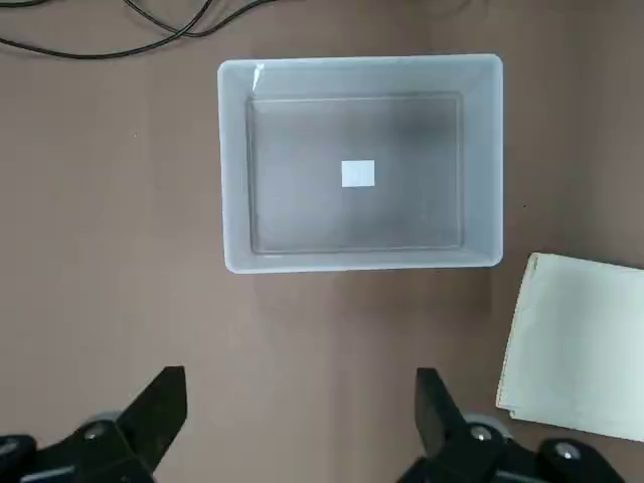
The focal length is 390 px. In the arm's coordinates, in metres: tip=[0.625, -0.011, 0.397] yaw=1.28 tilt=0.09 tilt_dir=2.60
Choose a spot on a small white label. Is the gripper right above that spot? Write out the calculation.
Small white label: pixel (358, 173)
Where the gripper would land: (316, 270)
Offset right in the picture ≈ 0.059 m
Offset up in the picture ≈ 0.137 m
Picture right, in the arm's axes = (cos(yaw), sin(yaw)) = (cos(1.28), sin(1.28)) = (0.287, 0.958)
Picture up, in the arm's axes = (-sin(yaw), cos(yaw)) = (-0.958, 0.287)
Move = offset right · picture right + offset up · picture up = 0.059 · (0.287, 0.958) + 0.137 · (-0.958, 0.287) = (-0.114, 0.096) m
New position = tip + move = (0.625, -0.011) + (-0.114, 0.096) = (0.511, 0.085) m
Distance to move = √((-0.114)² + 0.096²) = 0.149 m
Lined up (within 0.02 m)? 0.149 ≥ 0.02, so no
